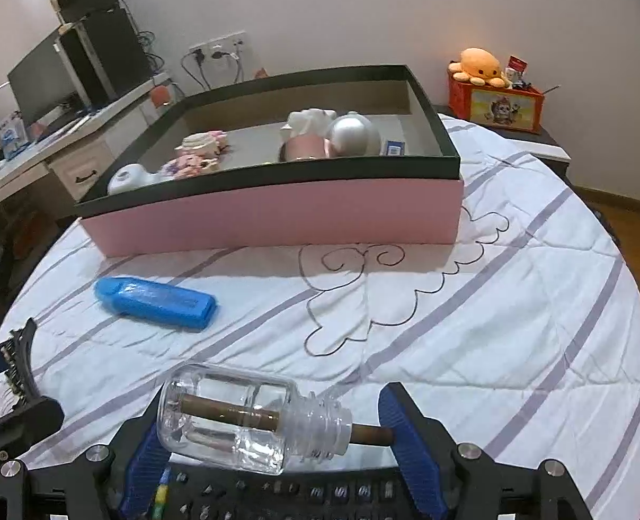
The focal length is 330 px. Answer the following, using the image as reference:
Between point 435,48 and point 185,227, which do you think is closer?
point 185,227

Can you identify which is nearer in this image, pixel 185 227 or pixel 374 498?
pixel 374 498

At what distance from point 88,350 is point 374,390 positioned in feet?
0.606

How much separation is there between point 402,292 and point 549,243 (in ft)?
0.377

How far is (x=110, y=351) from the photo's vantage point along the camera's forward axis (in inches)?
6.74

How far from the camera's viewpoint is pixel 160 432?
0.252 feet

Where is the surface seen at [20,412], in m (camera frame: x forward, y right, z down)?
(0.081, -0.123, 0.059)

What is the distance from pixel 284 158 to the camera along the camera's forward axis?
0.214 m

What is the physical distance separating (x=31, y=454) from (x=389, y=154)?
32.9 centimetres

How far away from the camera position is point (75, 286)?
8.85 inches

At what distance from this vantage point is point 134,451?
0.206ft

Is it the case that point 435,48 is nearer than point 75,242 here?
No

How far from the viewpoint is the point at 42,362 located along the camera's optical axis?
17.1cm

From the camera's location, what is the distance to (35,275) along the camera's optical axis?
0.257m

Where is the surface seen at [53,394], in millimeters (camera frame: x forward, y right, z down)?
(150, -178, 85)

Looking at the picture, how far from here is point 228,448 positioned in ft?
0.253

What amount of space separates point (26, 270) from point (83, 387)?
226.2 centimetres
